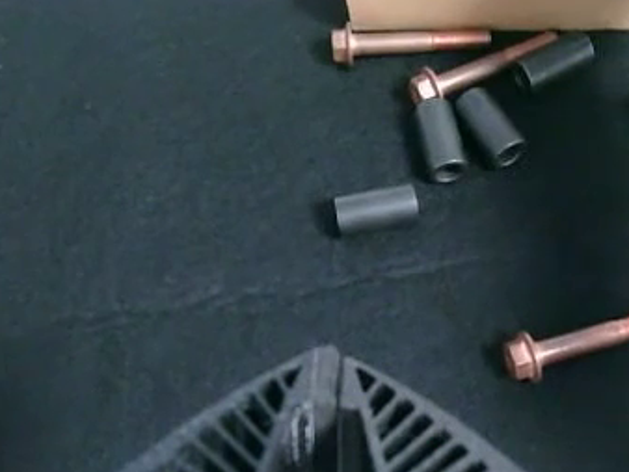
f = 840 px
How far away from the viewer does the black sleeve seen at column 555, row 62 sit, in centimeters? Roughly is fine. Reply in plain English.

From the viewpoint of this photo, the black sleeve seen at column 555, row 62 is 37 cm away.

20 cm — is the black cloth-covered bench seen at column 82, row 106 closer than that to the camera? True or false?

false

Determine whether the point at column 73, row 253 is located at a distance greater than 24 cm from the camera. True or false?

true

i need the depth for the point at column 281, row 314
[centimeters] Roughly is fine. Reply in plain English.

The range from the camera to the point at column 281, row 314 is 34 cm.

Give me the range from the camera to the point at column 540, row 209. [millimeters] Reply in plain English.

The estimated depth of the point at column 540, row 209 from the camera is 346 mm.

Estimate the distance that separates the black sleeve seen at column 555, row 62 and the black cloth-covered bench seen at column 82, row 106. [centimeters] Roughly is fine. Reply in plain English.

The distance from the black sleeve seen at column 555, row 62 to the black cloth-covered bench seen at column 82, row 106 is 21 cm.

